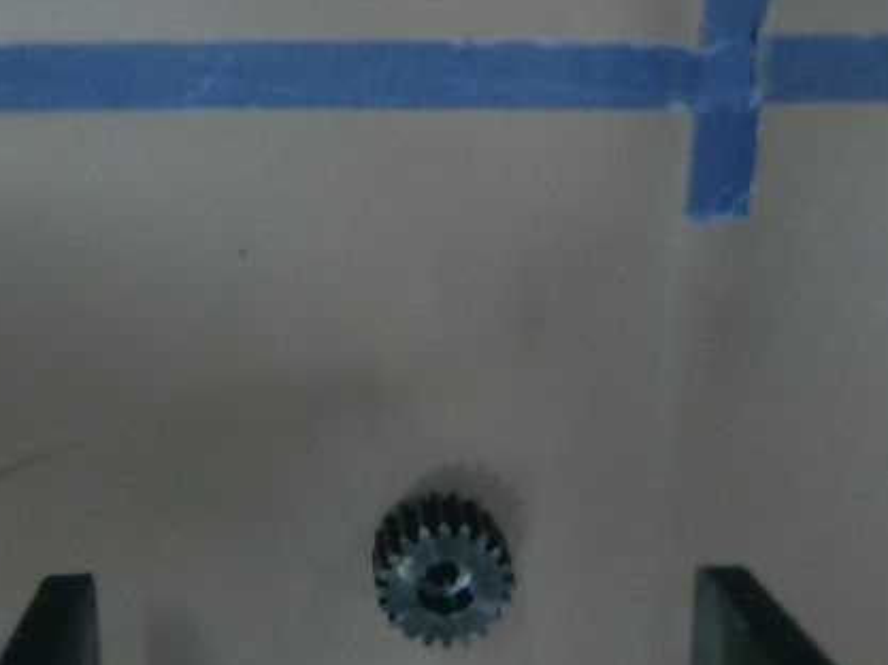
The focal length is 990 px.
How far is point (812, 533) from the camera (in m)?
0.164
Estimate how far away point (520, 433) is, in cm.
16.0
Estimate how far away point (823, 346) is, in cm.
15.7
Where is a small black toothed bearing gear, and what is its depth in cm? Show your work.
Pixel: (441, 553)
Edges: (427, 495), (456, 639)
Size in the image = √((456 - 427)² + (639 - 495)²) = 147 px
Actual size ≈ 2.3 cm
Distance = focal length · actual size / size in the image = 990 · 2.3 / 147 = 15.5 cm
